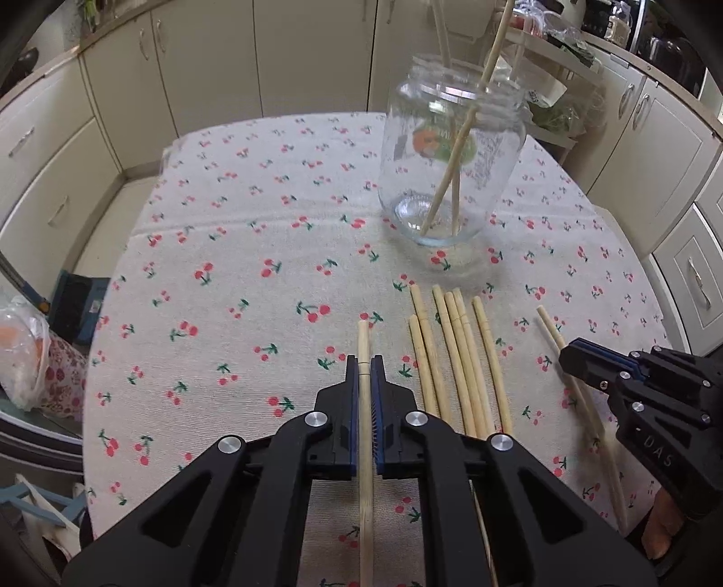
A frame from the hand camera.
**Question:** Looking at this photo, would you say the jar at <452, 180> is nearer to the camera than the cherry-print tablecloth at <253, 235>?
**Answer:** Yep.

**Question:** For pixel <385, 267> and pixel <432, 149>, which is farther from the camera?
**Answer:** Pixel <385, 267>.

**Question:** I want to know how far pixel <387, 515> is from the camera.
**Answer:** Approx. 3.9 inches.

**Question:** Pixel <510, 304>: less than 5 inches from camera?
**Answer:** Nope.

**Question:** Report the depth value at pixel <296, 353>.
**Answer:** Approx. 5.6 inches.

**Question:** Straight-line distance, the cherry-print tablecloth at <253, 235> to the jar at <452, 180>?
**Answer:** Approx. 5.4 inches.

